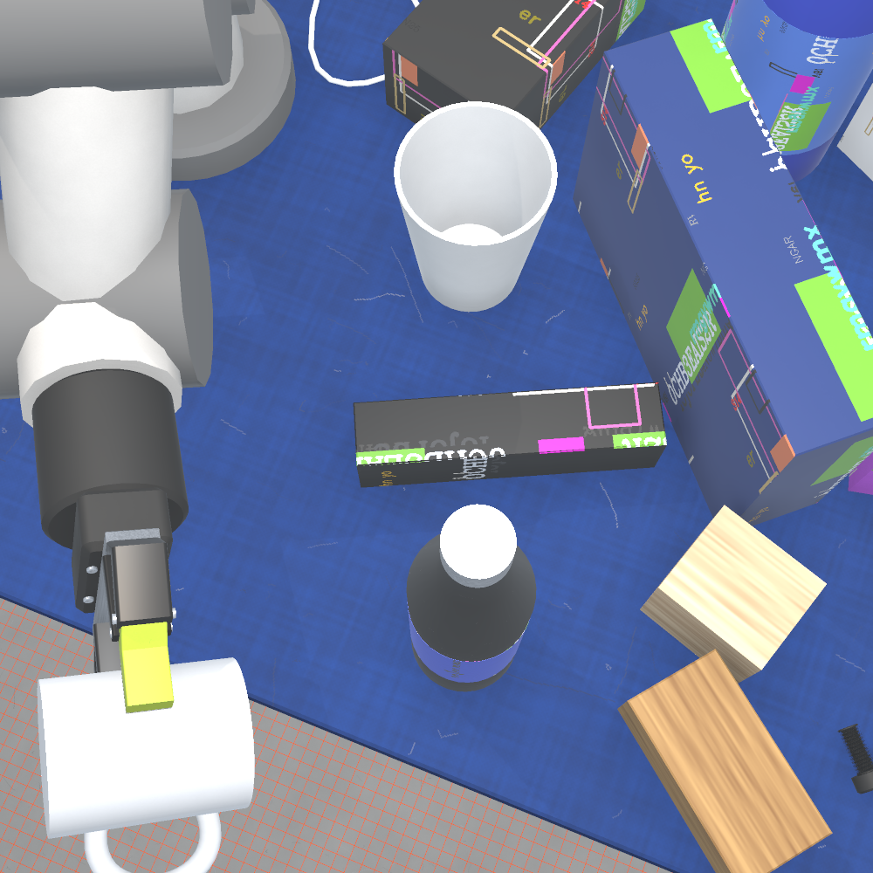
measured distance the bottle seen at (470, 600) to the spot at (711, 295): 20.5 centimeters
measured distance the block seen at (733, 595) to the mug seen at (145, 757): 31.0 centimeters
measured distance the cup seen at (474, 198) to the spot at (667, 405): 17.1 centimeters
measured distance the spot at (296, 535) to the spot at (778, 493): 27.1 centimeters
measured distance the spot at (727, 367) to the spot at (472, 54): 26.4 centimeters
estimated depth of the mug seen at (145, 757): 52.9 centimeters
